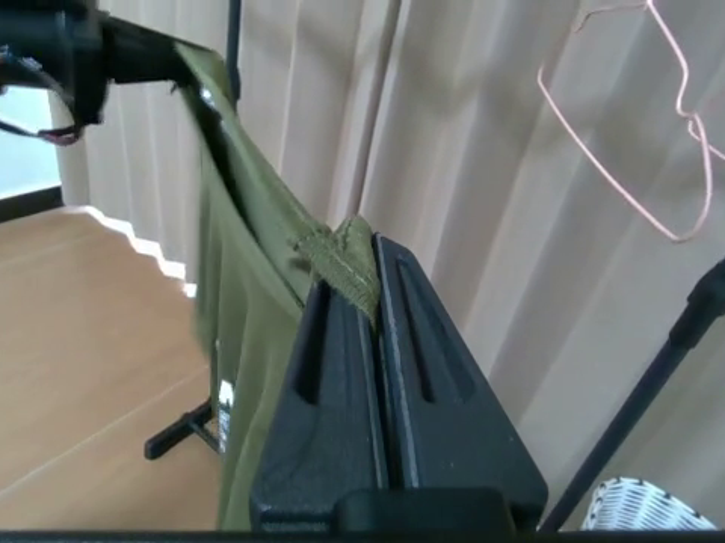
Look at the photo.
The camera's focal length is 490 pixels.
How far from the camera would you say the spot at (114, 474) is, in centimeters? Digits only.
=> 99.1
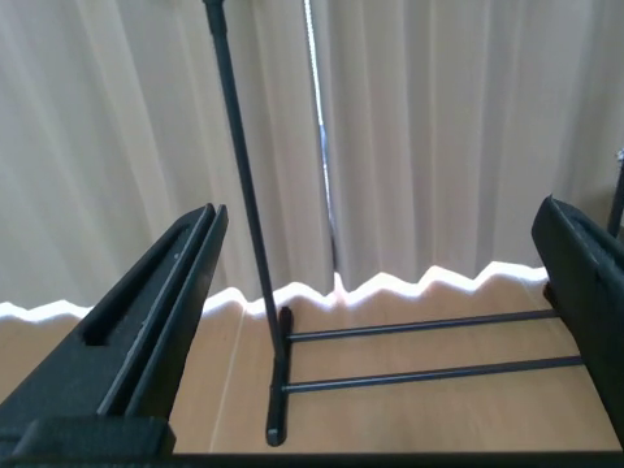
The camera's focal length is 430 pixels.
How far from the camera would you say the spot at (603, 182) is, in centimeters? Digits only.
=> 104.6
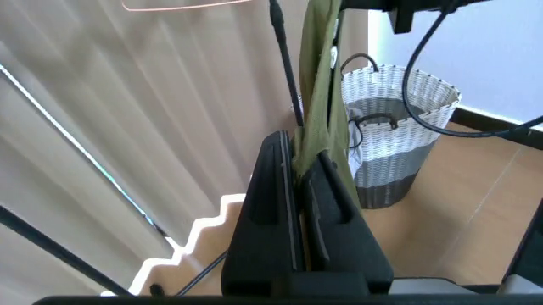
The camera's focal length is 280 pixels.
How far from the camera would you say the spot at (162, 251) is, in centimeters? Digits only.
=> 114.4
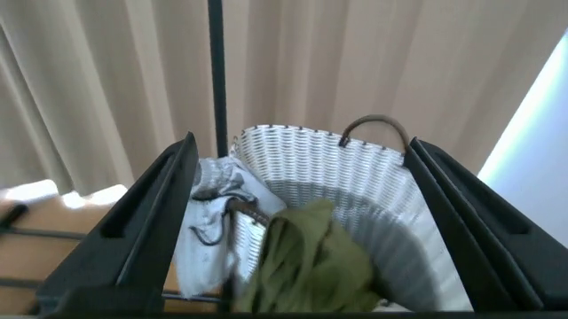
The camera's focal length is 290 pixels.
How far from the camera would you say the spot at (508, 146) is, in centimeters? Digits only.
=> 76.6
